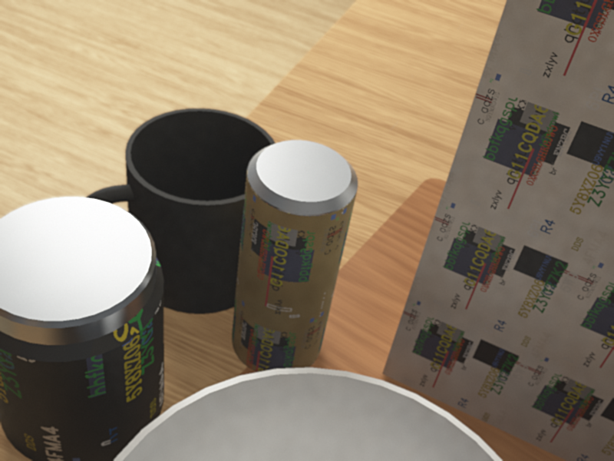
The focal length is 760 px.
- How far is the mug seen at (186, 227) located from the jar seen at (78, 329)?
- 5 in
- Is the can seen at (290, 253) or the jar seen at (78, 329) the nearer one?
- the jar
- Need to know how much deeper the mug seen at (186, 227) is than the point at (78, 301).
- 4 in
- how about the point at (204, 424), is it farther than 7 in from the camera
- yep
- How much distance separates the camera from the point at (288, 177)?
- 14 in
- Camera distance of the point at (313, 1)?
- 83 in
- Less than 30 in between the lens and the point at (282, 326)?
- yep
